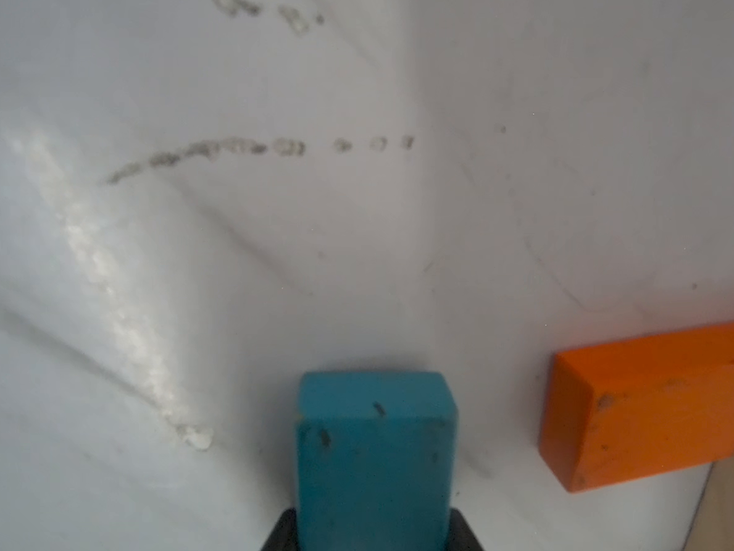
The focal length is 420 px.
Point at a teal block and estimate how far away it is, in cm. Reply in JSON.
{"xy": [378, 421], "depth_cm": 7.3}
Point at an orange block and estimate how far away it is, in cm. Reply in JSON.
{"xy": [674, 400], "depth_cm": 8.8}
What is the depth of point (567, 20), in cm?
6.7
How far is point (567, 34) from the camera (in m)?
0.07
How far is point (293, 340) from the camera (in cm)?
8.1
